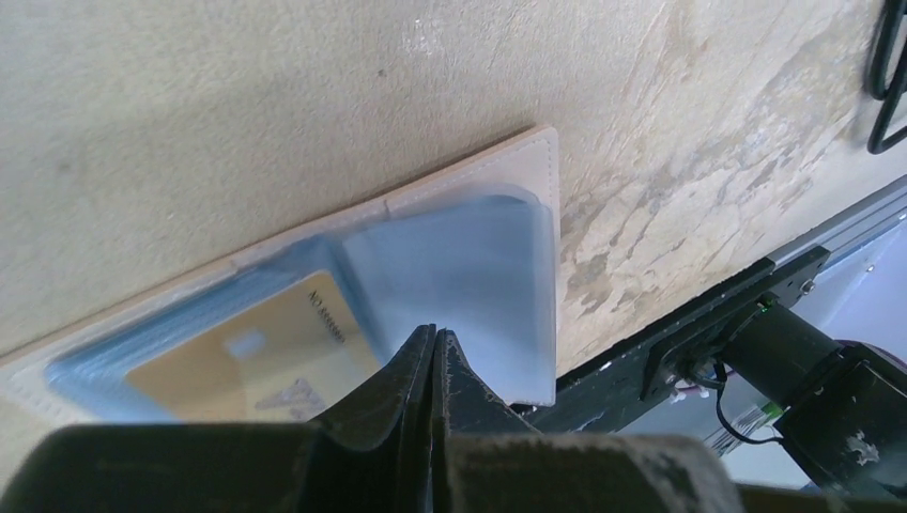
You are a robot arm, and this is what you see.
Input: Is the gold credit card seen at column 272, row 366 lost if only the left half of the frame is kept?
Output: no
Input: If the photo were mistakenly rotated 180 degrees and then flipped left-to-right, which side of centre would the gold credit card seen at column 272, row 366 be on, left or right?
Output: left
